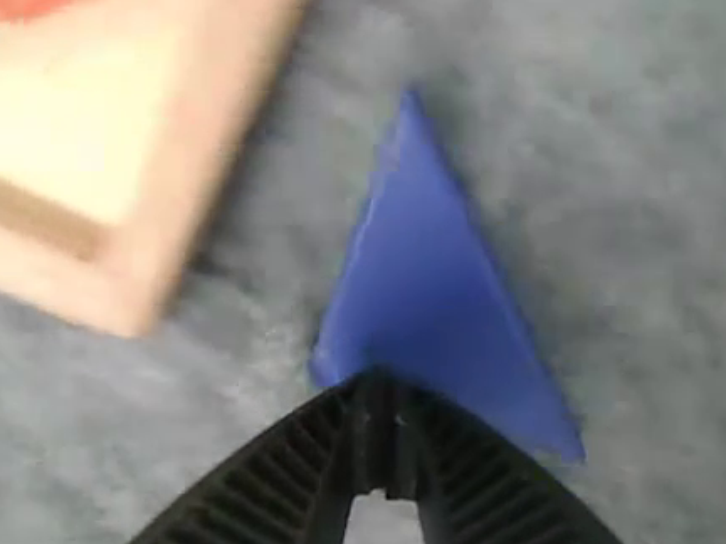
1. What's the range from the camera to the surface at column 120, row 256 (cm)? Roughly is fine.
Around 11 cm.
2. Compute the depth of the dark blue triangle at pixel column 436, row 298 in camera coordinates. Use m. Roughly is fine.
Roughly 0.12 m from the viewpoint.
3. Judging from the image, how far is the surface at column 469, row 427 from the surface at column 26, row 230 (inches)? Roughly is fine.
Best guess: 3 in.
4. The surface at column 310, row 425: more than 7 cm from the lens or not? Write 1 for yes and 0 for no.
1
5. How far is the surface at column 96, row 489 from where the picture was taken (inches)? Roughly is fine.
5 in, roughly.
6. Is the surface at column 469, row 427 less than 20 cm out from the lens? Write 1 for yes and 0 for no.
1
